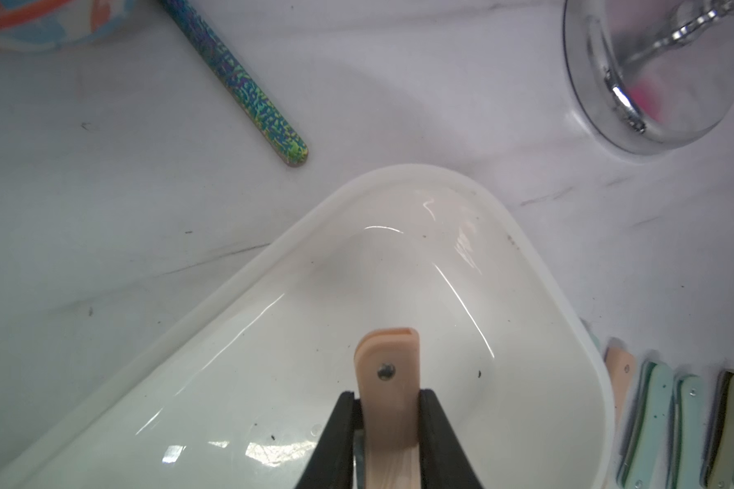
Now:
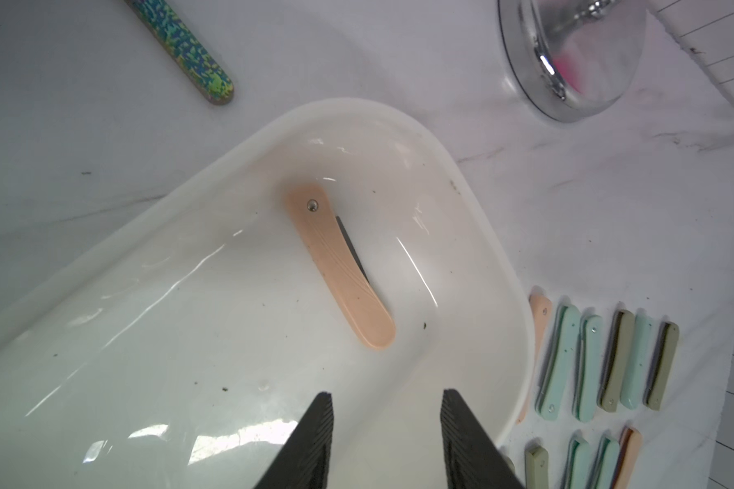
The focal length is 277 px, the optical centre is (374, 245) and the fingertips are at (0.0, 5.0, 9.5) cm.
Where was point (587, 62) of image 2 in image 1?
[671, 90]
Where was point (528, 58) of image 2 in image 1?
[598, 90]
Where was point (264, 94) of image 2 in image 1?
[333, 152]
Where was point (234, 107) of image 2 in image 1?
[307, 167]
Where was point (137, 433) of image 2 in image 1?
[207, 442]
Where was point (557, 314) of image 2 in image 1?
[642, 372]
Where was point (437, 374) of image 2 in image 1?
[496, 432]
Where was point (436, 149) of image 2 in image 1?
[491, 205]
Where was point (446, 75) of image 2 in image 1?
[506, 117]
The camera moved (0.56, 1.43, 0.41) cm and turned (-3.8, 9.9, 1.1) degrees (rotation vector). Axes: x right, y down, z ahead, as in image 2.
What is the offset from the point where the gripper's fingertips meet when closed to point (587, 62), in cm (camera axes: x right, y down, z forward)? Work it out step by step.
In image 1: (671, 90)
Lens distortion: small, but non-square pixels can throw off triangulation
Depth ≈ 21.0 cm
Right of the camera ≈ 16.1 cm
Down from the camera ≈ -13.1 cm
Offset = (right, down, depth) - fingertips = (16.1, -13.1, 21.0) - (0.0, 5.0, 9.5) = (16.1, -18.1, 11.5) cm
Between the fingers? no
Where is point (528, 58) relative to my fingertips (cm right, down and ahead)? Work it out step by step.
In image 1: (598, 90)
Lens distortion: small, but non-square pixels can throw off triangulation
Depth ≈ 19.9 cm
Right of the camera ≈ 11.0 cm
Down from the camera ≈ -12.6 cm
Offset = (right, down, depth) - fingertips = (11.0, -12.6, 19.9) - (0.0, 5.0, 9.5) = (11.0, -17.6, 10.4) cm
Between the fingers? no
